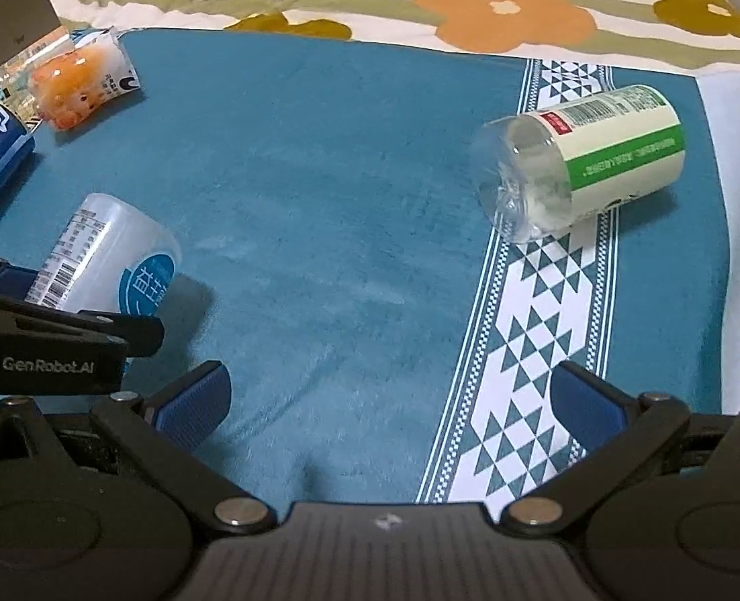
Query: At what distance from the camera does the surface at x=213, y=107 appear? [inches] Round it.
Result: I'd estimate 13 inches.
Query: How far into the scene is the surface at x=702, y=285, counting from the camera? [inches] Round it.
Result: It's 9 inches away.
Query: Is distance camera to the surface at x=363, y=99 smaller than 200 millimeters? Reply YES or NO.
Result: NO
